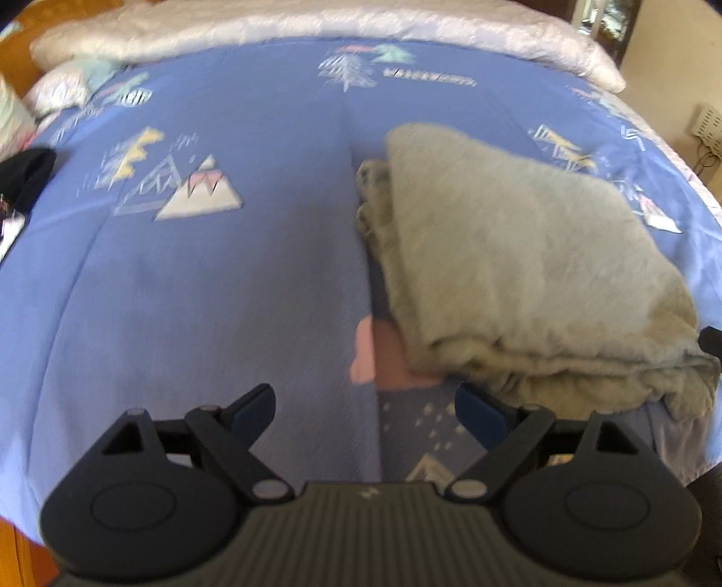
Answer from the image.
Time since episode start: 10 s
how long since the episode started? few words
10 seconds
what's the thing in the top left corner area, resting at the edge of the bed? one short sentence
It looks like a pillow or cushion.
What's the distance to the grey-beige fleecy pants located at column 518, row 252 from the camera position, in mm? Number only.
164
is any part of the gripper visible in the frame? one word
Yes
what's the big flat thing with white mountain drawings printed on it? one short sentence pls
It's a bedsheet spread over a bed.
